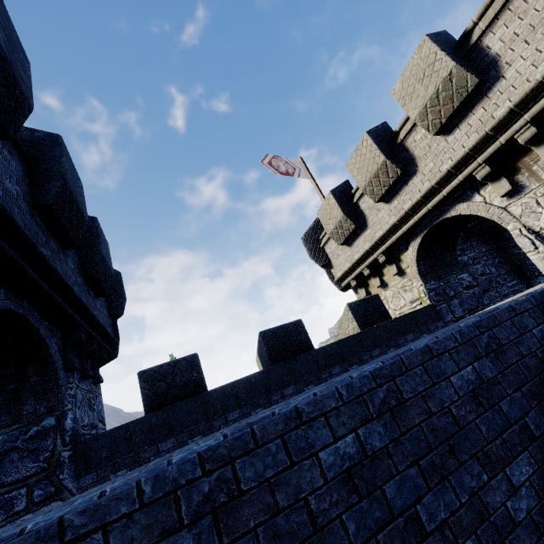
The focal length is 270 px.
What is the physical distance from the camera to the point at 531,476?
2893 millimetres

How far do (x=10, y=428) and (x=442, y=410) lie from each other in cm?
665

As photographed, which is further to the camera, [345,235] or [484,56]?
[345,235]

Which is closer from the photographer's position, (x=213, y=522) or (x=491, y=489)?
(x=213, y=522)

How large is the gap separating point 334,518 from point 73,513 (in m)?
1.97

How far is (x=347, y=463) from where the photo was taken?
249 cm

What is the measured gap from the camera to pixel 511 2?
17.5ft

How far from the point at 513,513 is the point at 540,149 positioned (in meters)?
6.61

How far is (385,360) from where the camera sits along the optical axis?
10.3ft

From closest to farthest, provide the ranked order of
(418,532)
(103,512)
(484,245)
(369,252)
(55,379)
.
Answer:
(103,512) → (418,532) → (55,379) → (369,252) → (484,245)

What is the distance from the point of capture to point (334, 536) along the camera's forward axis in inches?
87.0

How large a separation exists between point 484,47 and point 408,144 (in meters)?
2.40

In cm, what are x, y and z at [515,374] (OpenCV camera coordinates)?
(312, 131, 349)

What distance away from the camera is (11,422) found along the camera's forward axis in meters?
4.69

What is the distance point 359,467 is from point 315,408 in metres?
0.62

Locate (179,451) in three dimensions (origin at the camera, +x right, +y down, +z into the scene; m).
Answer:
(-0.88, 1.72, 2.60)

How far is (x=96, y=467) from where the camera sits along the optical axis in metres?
4.72

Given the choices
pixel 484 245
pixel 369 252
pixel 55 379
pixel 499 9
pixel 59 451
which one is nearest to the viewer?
pixel 59 451

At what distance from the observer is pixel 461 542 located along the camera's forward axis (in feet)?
7.95

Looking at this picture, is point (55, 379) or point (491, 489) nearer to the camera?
point (491, 489)

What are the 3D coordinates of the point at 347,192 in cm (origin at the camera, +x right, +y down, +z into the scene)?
(300, -317, 1084)

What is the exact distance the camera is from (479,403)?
3.15 metres

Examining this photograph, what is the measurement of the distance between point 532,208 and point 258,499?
7.78m
